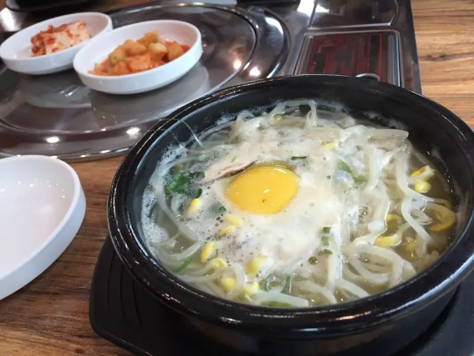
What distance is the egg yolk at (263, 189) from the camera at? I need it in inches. Approximately 14.5 in
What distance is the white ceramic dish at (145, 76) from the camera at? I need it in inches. Approximately 19.7 in
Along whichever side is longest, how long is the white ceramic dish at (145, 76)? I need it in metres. Approximately 0.098 m
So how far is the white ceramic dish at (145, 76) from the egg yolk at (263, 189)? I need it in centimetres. Approximately 17.3 cm
